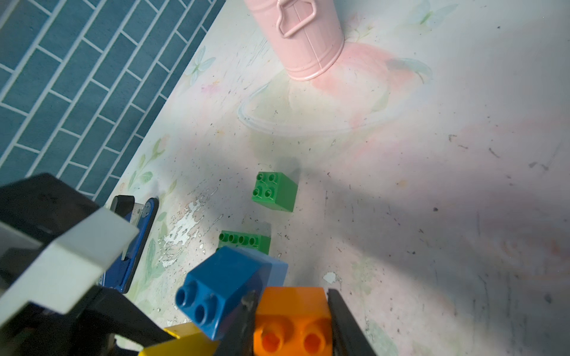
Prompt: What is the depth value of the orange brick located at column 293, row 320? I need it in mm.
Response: 73 millimeters.

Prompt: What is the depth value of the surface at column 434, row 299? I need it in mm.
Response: 153 millimeters.

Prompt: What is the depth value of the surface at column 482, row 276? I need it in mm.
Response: 145 millimeters.

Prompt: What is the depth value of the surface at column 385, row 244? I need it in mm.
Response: 181 millimeters.

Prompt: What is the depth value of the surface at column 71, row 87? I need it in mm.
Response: 471 millimeters.

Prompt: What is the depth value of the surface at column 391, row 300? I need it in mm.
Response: 166 millimeters.

